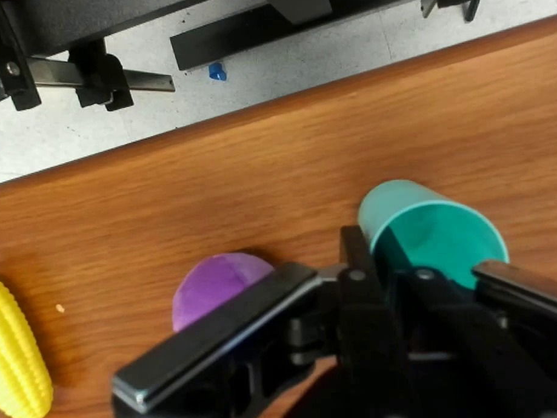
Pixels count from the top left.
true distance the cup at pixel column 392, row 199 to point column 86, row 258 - 18.1 centimetres
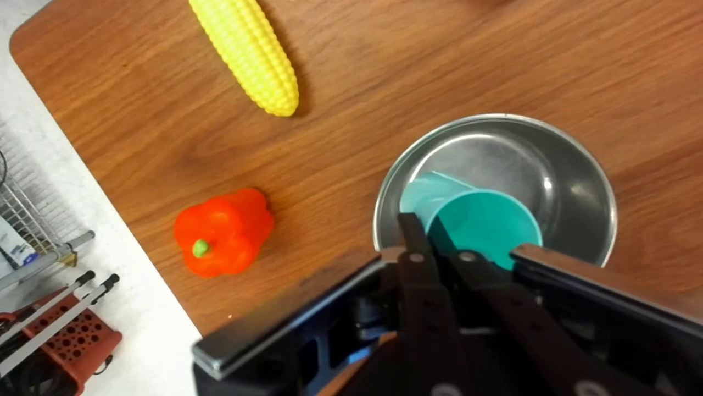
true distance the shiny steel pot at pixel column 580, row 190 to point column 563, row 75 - 6.4 centimetres
